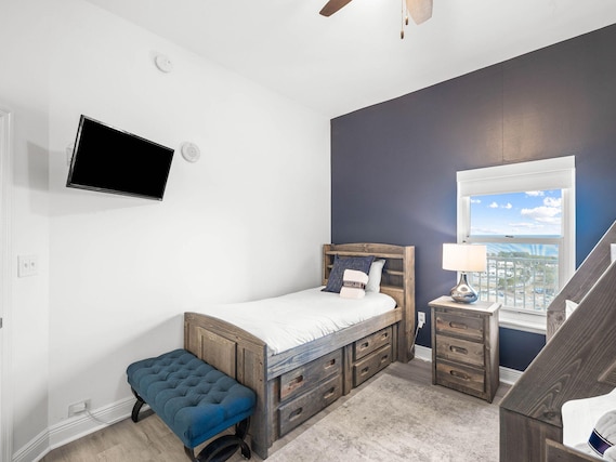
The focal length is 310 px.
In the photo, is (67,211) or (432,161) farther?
(432,161)

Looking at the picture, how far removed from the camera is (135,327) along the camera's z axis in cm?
222

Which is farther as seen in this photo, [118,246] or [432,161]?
[432,161]

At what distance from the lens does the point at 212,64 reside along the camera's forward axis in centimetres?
275

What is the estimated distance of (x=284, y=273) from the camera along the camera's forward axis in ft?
11.3

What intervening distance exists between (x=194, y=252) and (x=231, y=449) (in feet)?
4.78

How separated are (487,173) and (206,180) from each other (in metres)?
2.56

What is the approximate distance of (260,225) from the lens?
320 centimetres

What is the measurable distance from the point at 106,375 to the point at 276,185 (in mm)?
2247

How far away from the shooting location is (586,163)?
2.49 meters

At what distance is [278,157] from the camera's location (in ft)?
11.2

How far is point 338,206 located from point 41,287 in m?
3.07

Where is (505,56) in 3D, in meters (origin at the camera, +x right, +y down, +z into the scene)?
(1.71, -1.52, 2.77)

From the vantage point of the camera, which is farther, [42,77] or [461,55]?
[461,55]

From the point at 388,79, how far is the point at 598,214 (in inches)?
81.8

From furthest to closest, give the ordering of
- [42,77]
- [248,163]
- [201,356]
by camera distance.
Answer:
[248,163]
[201,356]
[42,77]

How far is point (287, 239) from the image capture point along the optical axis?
138 inches

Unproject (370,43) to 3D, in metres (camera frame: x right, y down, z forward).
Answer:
(0.50, -1.52, 2.53)

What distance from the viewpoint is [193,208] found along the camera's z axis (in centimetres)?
261

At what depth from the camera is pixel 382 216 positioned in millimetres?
3617

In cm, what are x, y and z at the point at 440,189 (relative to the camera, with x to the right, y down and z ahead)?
(133, -42, 320)

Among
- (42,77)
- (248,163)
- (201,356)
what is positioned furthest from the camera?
(248,163)

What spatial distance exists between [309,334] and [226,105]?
7.13ft
